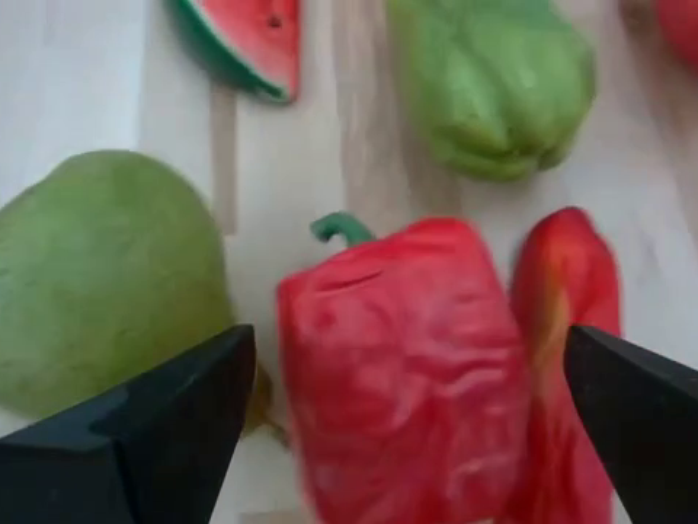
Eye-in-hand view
Going left to right through the image, is the red bell pepper located at (406, 364) the first of the red bell pepper located at (406, 364) and the watermelon slice located at (243, 31) you would count?
no
If the camera moved only as far as the red bell pepper located at (406, 364) is away, would it still fall short of the watermelon slice located at (243, 31)?
yes
After mirroring the image left-to-right, which would appear higher, the red bell pepper located at (406, 364) or the watermelon slice located at (243, 31)?
the watermelon slice
The gripper is over the watermelon slice located at (243, 31) and must go to the red bell pepper located at (406, 364). Which way across the image should it move, right or left?
right
If a level laser beam moves upward across the image from its bottom, which of the watermelon slice located at (243, 31) or the red bell pepper located at (406, 364) does it cross first?
the red bell pepper
